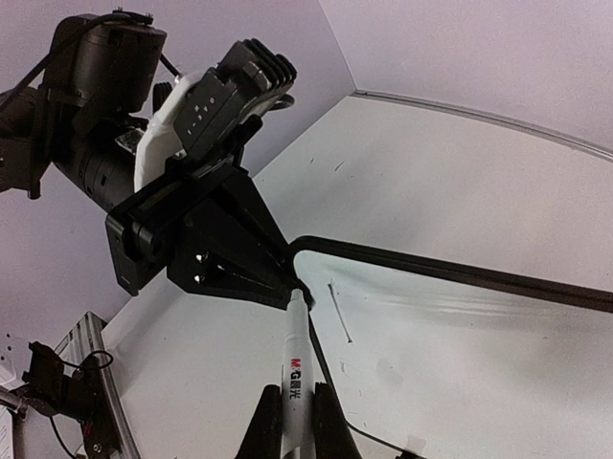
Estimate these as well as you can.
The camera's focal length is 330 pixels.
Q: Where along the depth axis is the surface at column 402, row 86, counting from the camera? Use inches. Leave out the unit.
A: 23
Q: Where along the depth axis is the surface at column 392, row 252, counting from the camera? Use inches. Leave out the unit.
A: 5
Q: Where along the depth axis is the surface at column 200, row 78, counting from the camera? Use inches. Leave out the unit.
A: 4
